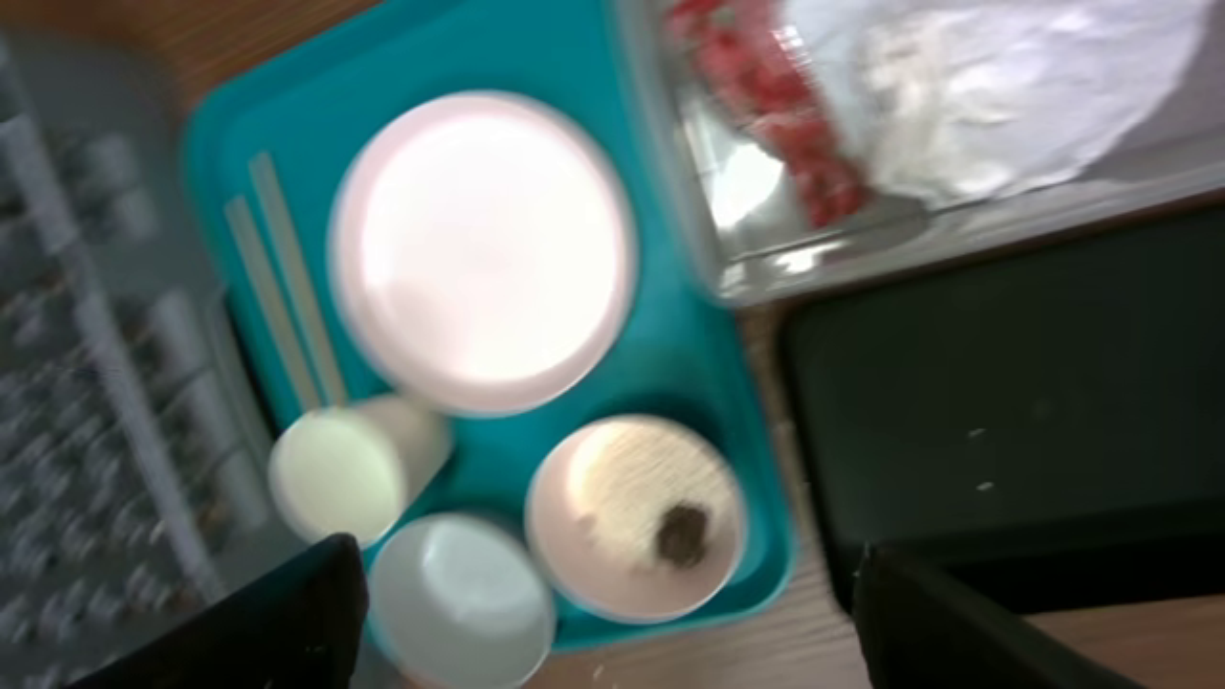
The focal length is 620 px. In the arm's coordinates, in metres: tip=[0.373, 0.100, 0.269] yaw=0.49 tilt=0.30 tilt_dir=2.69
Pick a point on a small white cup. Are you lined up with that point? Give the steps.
Small white cup: at (358, 456)
Spot straight below the gripper: (694, 314)
Offset right in the image: about -0.170 m
Offset up in the image: about -0.069 m
Image right, in the arm's axes = (cos(yaw), sin(yaw)) = (cos(0.49), sin(0.49)) = (0.882, 0.471)
Image up, in the arm's axes = (-sin(yaw), cos(yaw)) = (-0.471, 0.882)
Move = offset right * image right + offset up * image up = -0.170 * (0.882, 0.471) + (-0.069) * (-0.471, 0.882) = (-0.117, -0.141) m
Goal = tip + move = (0.373, 0.100) + (-0.117, -0.141) = (0.256, -0.041) m
Distance to move = sqrt((-0.117)^2 + (-0.141)^2) = 0.183 m
Lined up (within 0.02 m)? 0.183 >= 0.02, so no
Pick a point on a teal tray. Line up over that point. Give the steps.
Teal tray: at (423, 48)
Spot straight below the gripper: (694, 314)
Offset right in the image: about -0.165 m
Offset up in the image: about 0.155 m
Image right, in the arm's axes = (cos(yaw), sin(yaw)) = (cos(0.49), sin(0.49)) = (0.882, 0.471)
Image up, in the arm's axes = (-sin(yaw), cos(yaw)) = (-0.471, 0.882)
Move = offset right * image right + offset up * image up = -0.165 * (0.882, 0.471) + 0.155 * (-0.471, 0.882) = (-0.219, 0.059) m
Goal = tip + move = (0.373, 0.100) + (-0.219, 0.059) = (0.154, 0.159) m
Distance to move = sqrt((-0.219)^2 + 0.059^2) = 0.227 m
Lined up before the move (within 0.02 m)? 0.227 >= 0.02, so no
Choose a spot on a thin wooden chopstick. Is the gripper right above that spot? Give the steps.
Thin wooden chopstick: at (240, 219)
Spot straight below the gripper: (694, 314)
Offset right in the image: about -0.301 m
Offset up in the image: about 0.055 m
Image right, in the arm's axes = (cos(yaw), sin(yaw)) = (cos(0.49), sin(0.49)) = (0.882, 0.471)
Image up, in the arm's axes = (-sin(yaw), cos(yaw)) = (-0.471, 0.882)
Move = offset right * image right + offset up * image up = -0.301 * (0.882, 0.471) + 0.055 * (-0.471, 0.882) = (-0.291, -0.093) m
Goal = tip + move = (0.373, 0.100) + (-0.291, -0.093) = (0.082, 0.007) m
Distance to move = sqrt((-0.291)^2 + (-0.093)^2) = 0.305 m
Lined up (within 0.02 m)? 0.305 >= 0.02, so no
